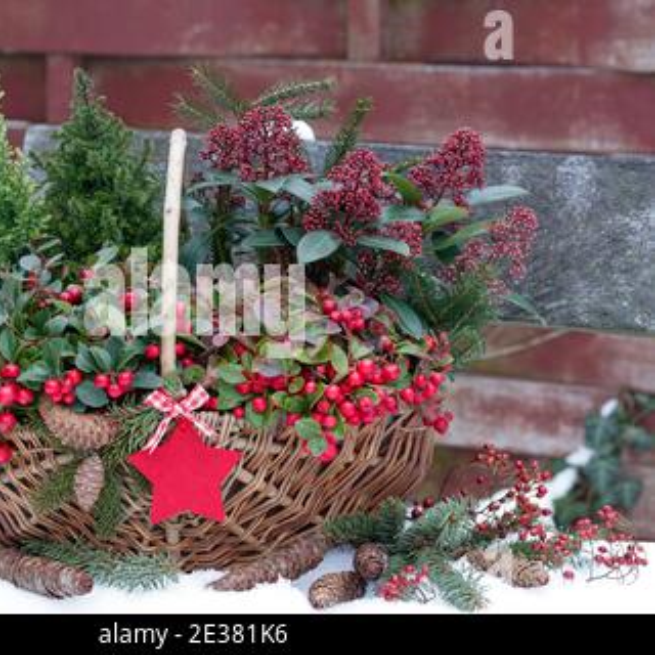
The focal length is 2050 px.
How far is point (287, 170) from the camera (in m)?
1.960
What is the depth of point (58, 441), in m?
1.879
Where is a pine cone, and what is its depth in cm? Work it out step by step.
Pixel: (277, 563)
Edge pixels: (211, 588), (330, 543)
Size in the image = √((330 − 211)² + (588 − 543)²) = 127 px
True size ≈ 12.0 cm
Depth = focal length × true size / size in the image = 2050 × 12.0 / 127 = 193.7 cm
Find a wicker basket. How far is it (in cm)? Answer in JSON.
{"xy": [248, 492], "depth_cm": 189.3}
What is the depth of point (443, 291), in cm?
202.3
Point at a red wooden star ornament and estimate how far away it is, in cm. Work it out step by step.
Pixel: (185, 473)
Edge pixels: (140, 451), (226, 514)
Size in the image = √((226 − 140)² + (514 − 451)²) = 107 px
True size ≈ 9.7 cm
Depth = focal length × true size / size in the image = 2050 × 9.7 / 107 = 185.8 cm
